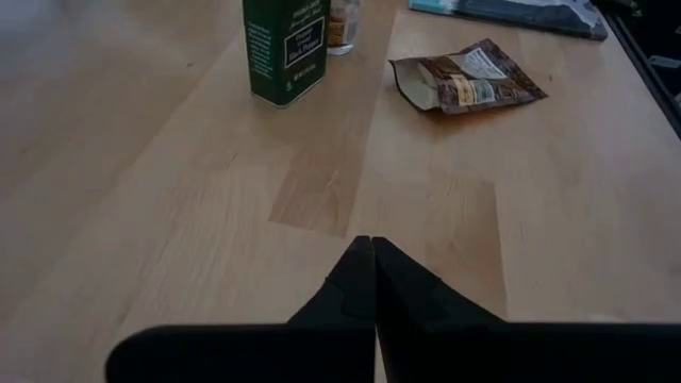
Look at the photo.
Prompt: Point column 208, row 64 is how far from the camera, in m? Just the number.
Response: 0.264

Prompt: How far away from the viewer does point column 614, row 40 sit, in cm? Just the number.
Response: 37.3

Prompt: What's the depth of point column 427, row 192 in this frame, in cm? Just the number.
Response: 21.1

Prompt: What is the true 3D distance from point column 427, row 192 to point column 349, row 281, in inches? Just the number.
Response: 5.8

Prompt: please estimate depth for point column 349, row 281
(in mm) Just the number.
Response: 75

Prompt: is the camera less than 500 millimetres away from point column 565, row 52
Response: Yes.

